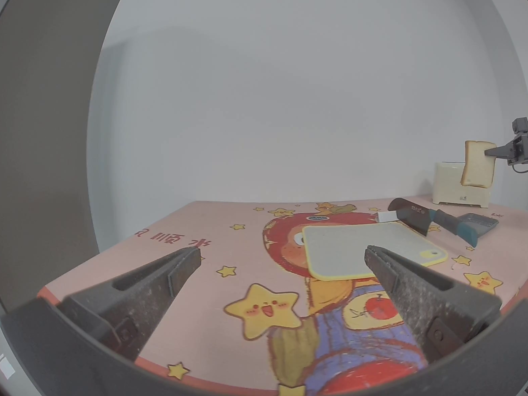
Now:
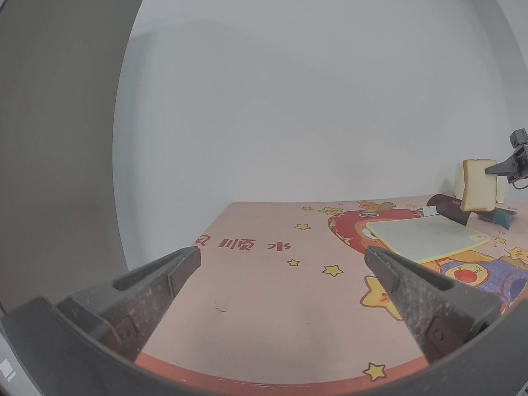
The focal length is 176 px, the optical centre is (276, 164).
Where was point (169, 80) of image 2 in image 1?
[140, 86]
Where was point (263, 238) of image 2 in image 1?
[192, 235]
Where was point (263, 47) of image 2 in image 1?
[224, 50]
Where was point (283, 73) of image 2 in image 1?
[242, 75]
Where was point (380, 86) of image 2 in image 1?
[346, 82]
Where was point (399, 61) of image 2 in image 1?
[369, 55]
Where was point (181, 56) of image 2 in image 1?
[151, 62]
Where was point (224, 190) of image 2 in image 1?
[186, 189]
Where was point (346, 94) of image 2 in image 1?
[306, 92]
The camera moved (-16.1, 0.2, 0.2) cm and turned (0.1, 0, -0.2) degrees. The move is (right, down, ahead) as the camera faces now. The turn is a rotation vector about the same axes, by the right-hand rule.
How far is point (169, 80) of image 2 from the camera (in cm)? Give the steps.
Same point in image 1: (140, 86)
Lens distortion: too large to triangulate
Estimated depth ≈ 62.4 cm
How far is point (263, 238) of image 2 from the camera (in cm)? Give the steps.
Same point in image 1: (192, 235)
Lens distortion: too large to triangulate
Estimated depth ≈ 35.2 cm
